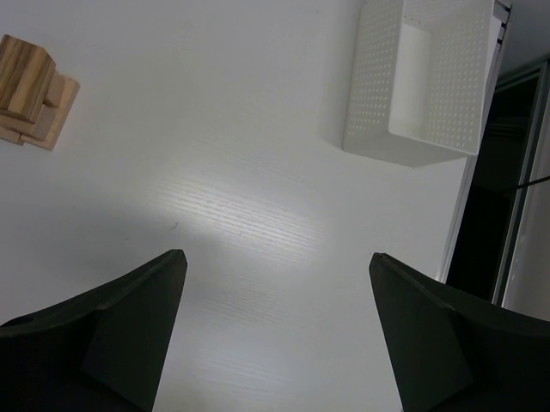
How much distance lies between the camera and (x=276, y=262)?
410 millimetres

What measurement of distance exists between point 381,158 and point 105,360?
0.415m

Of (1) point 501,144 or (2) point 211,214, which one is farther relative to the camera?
(1) point 501,144

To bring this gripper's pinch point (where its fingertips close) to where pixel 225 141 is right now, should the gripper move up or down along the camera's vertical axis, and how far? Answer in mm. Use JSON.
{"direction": "up", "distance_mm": 102}

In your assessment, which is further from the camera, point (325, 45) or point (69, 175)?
point (325, 45)

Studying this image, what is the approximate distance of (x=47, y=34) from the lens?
34.1cm

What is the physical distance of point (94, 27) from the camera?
1.162 ft

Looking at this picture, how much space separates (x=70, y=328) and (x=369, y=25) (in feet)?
1.503

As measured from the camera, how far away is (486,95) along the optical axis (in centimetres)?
54.1

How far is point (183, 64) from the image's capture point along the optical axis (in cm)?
38.1

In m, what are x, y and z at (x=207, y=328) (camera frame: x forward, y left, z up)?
(0.384, 0.084, -0.135)

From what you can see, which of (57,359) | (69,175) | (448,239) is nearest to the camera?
(57,359)

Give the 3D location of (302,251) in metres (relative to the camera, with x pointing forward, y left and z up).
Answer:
(0.420, -0.027, -0.052)

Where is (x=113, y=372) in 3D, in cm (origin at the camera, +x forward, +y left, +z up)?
(8.4, 4.2, -4.1)

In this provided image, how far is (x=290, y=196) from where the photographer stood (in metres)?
0.416

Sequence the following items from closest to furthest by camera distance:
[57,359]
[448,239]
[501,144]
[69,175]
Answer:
[57,359], [69,175], [448,239], [501,144]

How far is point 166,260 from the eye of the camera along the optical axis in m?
0.125

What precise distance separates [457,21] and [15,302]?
61.2cm

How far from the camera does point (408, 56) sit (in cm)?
47.3

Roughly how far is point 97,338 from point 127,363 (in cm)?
2.0

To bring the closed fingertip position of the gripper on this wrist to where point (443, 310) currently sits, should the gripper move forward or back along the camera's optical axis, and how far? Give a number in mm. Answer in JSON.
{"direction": "back", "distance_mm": 68}

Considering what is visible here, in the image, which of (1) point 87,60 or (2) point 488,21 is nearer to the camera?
(1) point 87,60

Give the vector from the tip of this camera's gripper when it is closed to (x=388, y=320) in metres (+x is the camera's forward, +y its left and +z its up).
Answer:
(-0.027, -0.041, -0.019)

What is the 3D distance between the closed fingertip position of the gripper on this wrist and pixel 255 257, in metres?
0.257

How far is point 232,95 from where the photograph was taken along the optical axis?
1.301ft

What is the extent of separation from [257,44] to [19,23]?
0.243 metres

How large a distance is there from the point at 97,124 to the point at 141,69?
0.077m
